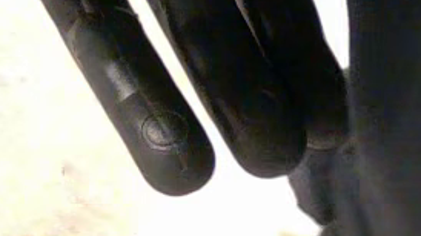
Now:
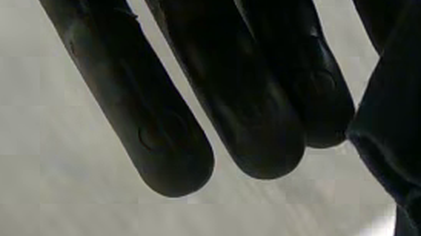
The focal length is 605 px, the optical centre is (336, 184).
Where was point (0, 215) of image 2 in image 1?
out of view
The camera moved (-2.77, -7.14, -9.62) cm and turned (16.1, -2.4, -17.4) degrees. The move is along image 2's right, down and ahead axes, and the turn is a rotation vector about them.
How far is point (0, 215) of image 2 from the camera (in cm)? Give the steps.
In image 1: out of view, so can't triangulate
Depth by eye ≈ 63.9 cm
